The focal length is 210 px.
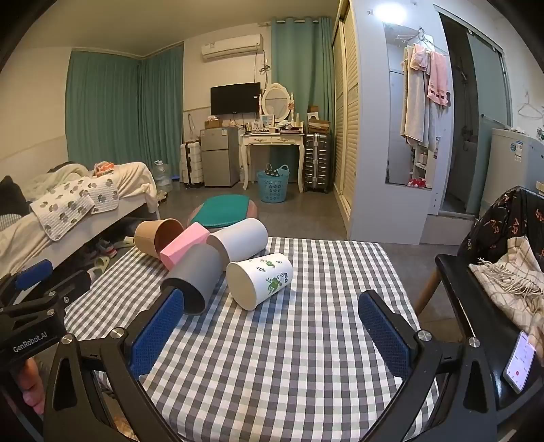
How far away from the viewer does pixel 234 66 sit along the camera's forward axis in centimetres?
227.2

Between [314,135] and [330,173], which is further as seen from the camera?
[330,173]

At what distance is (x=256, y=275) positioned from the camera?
0.260 m

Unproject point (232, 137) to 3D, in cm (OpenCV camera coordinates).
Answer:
(-51.0, -118.9, 253.0)

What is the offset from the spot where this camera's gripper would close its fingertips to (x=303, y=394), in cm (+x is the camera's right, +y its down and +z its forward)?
(3.2, 13.4, 3.3)

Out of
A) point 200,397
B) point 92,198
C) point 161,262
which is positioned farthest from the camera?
point 92,198

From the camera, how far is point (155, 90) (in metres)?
2.586

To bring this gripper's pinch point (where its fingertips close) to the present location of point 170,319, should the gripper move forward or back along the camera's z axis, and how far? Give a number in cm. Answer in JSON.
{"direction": "back", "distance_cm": 4.3}

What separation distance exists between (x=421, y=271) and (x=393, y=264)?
20.7cm

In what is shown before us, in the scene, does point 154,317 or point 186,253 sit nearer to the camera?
point 154,317

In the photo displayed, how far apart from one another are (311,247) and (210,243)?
20.0 cm

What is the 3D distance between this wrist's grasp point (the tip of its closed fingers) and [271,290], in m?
0.153

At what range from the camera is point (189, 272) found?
10.07 inches

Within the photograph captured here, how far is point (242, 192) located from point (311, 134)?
1076 mm

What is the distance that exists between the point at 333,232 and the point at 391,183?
0.590 metres

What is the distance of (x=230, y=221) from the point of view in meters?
0.656

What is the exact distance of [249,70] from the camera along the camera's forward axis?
89.67 inches

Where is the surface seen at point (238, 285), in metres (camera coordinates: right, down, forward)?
(-0.045, 0.077, 0.276)

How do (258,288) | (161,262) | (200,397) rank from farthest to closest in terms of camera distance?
(161,262) > (258,288) > (200,397)

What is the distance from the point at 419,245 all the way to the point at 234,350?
1.665 meters

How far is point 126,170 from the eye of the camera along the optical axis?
4.252 ft

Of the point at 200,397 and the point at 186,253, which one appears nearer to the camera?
the point at 200,397

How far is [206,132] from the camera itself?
2.420 m

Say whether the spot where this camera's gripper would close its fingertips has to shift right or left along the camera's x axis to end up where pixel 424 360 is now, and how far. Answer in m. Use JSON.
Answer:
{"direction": "right", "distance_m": 0.051}

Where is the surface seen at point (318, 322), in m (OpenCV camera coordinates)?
(0.062, 0.124, 0.253)

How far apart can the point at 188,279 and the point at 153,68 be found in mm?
4025

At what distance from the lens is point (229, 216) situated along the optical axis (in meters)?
0.694
